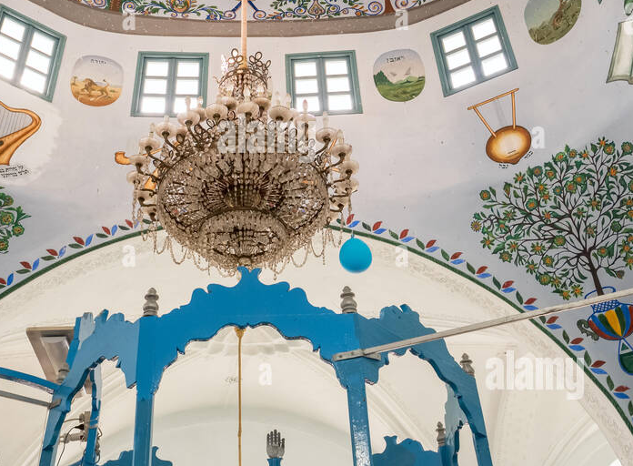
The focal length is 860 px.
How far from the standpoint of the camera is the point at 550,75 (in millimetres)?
8807

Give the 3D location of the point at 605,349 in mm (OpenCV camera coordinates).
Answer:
(2797, 1116, 8606)

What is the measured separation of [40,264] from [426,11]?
16.3 feet

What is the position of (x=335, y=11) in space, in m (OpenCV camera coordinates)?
(0.21, -2.46, 9.41)

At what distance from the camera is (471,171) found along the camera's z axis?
30.2 ft

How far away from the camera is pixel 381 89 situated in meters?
9.36

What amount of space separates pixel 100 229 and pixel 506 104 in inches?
178

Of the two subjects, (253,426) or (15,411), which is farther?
(253,426)

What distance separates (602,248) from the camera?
8.67 m

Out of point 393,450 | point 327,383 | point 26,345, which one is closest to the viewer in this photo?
point 393,450

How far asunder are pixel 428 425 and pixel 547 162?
4737 mm

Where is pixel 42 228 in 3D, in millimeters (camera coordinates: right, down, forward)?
(-2923, -43, 9007)

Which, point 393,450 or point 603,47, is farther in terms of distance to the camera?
point 603,47

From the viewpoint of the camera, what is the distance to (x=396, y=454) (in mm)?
6808

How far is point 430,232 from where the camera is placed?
30.7 feet

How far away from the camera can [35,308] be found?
934 cm

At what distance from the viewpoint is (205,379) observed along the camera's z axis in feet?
43.3

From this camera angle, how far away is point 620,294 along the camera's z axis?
4508 mm

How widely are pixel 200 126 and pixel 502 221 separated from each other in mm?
4663

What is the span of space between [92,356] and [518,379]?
6581 mm

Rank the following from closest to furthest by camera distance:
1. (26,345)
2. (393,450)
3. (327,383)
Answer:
(393,450)
(26,345)
(327,383)

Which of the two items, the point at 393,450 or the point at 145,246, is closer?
the point at 393,450

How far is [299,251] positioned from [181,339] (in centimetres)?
498
